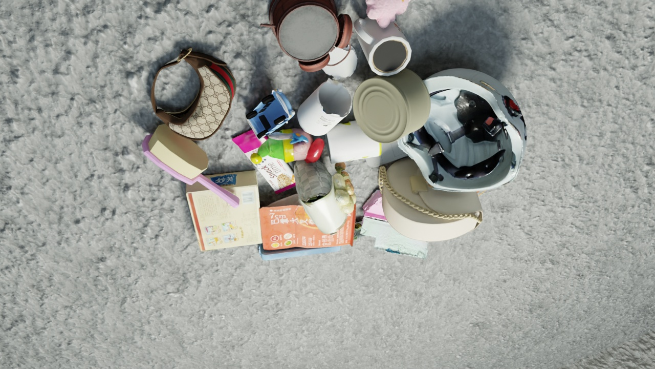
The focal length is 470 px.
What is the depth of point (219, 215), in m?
1.06
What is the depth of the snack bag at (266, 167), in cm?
102.7
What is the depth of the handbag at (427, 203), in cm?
105.4
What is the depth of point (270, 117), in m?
0.85
